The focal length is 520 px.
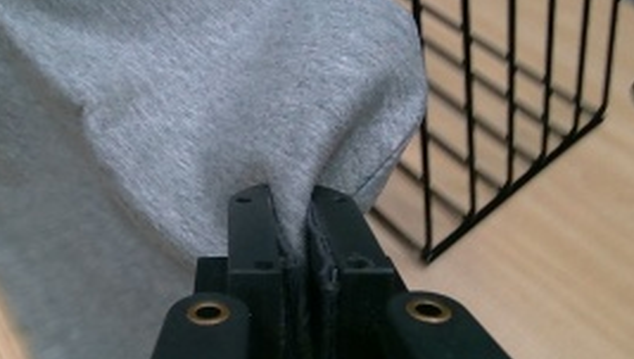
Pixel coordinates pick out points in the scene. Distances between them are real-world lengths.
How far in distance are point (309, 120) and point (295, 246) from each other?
28mm

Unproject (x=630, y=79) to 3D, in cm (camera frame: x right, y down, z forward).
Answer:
(19.7, -6.3, 36.1)

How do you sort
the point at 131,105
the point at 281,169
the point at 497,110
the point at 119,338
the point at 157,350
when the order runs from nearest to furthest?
the point at 157,350 → the point at 281,169 → the point at 131,105 → the point at 119,338 → the point at 497,110

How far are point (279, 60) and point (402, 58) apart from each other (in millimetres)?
30

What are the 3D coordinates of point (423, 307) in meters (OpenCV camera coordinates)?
(0.015, 0.018, 0.074)

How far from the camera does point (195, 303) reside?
7.1 cm

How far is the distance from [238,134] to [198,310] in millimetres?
63

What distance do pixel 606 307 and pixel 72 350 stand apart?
233mm

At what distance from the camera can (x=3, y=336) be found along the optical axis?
0.632ft

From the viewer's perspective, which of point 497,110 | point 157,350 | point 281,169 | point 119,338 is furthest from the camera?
point 497,110

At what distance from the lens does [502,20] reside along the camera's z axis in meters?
0.384

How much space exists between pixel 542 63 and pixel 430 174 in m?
0.136

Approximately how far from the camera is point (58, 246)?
18.6cm

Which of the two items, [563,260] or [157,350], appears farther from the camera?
[563,260]

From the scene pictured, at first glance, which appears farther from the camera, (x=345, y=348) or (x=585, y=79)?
(x=585, y=79)

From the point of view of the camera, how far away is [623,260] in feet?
0.889

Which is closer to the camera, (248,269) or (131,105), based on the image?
(248,269)

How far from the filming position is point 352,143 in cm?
11.8

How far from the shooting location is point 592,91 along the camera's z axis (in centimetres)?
34.7

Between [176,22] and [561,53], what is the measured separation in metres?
0.291

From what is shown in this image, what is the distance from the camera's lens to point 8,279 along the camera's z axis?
19.9 cm

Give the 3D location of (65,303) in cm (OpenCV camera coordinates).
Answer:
(-9.9, 4.9, 19.0)

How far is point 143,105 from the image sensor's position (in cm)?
15.4
